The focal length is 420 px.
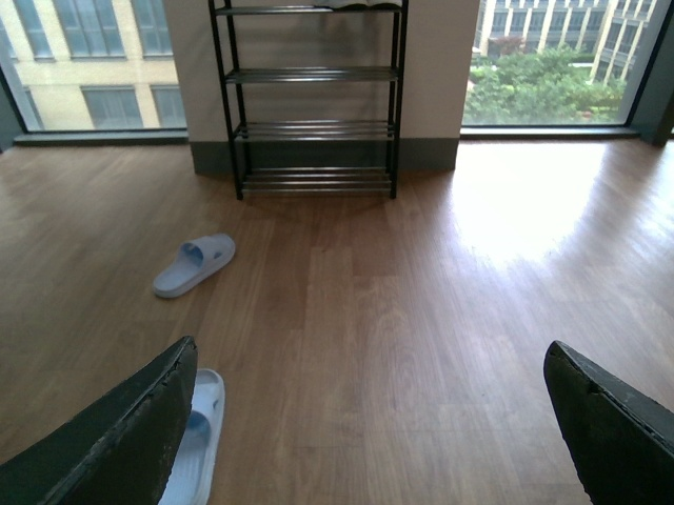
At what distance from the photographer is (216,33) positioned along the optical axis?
113.4 cm

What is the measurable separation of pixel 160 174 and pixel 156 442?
5.231 feet

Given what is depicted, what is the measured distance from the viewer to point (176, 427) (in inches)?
3.46

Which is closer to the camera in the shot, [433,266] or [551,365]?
[551,365]

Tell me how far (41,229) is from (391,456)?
113.3 centimetres

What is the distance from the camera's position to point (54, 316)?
871 mm

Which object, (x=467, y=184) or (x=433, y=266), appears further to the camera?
(x=467, y=184)

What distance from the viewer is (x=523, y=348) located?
0.78 meters

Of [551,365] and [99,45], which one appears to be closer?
[551,365]

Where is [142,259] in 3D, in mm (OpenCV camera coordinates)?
(-487, 5, 1044)

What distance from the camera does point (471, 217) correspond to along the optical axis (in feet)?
3.99

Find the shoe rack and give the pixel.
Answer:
(311, 95)

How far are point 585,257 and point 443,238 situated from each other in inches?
13.58

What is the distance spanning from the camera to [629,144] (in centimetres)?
169.0

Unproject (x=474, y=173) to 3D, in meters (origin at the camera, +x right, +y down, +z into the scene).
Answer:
(0.486, -0.300, 1.484)

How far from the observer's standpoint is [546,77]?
5.527ft

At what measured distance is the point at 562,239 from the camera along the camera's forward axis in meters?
1.10
